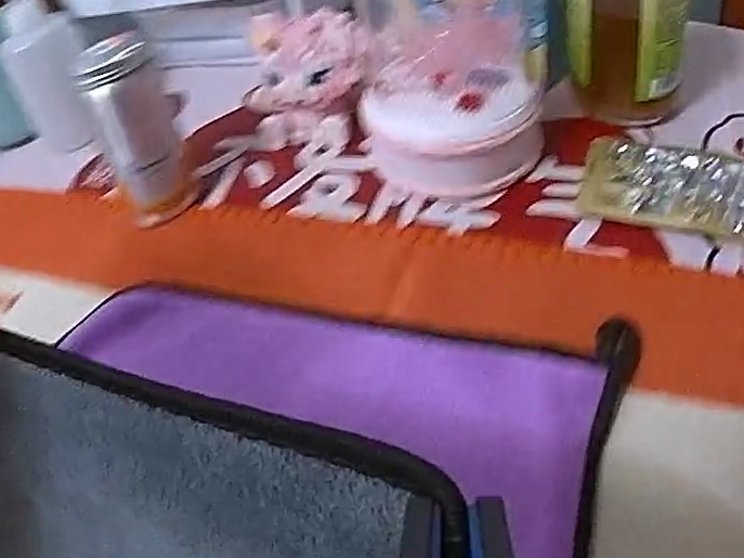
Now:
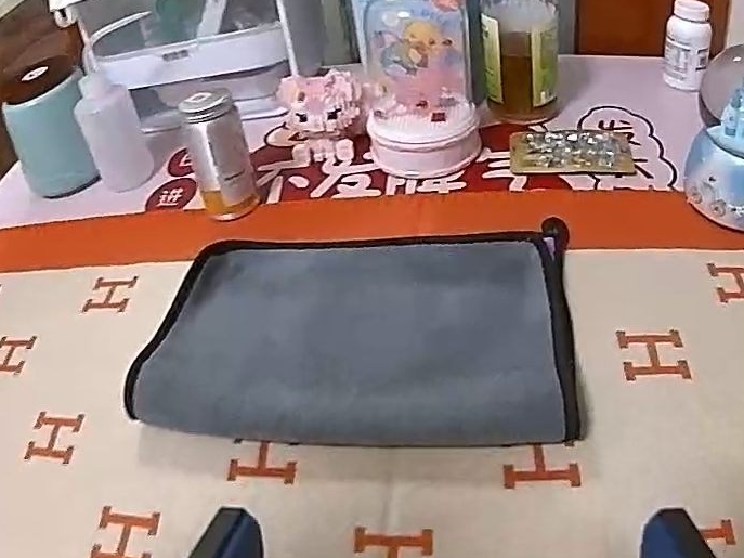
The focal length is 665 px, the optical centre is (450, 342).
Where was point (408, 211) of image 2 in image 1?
[384, 263]
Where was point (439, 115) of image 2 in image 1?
[471, 98]
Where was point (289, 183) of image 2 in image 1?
[244, 176]
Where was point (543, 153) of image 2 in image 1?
[635, 184]
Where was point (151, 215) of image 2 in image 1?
[72, 199]
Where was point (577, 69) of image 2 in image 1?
[716, 49]
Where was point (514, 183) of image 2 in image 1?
[577, 233]
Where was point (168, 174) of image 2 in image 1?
hidden
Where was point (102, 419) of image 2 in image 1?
out of view
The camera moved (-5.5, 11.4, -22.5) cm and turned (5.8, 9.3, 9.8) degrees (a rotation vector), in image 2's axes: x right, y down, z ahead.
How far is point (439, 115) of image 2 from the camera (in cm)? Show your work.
In image 1: (471, 98)
Lens distortion: too large to triangulate
Depth by eye ≈ 57.9 cm
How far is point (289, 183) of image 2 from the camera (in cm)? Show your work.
In image 1: (244, 176)
Lens distortion: too large to triangulate
Depth by eye ≈ 60.7 cm
